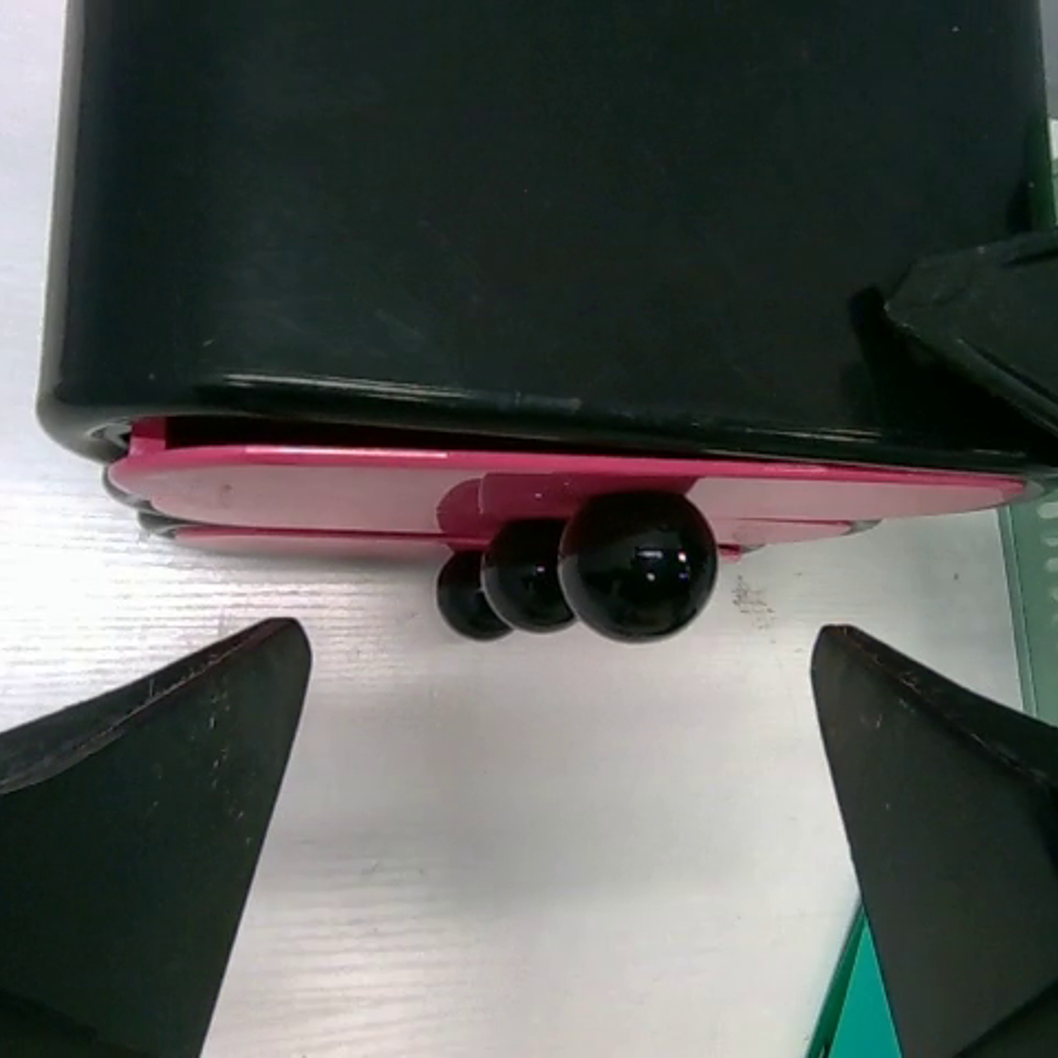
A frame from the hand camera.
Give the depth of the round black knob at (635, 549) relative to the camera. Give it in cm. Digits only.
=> 15.6
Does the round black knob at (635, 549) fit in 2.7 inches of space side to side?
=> Yep
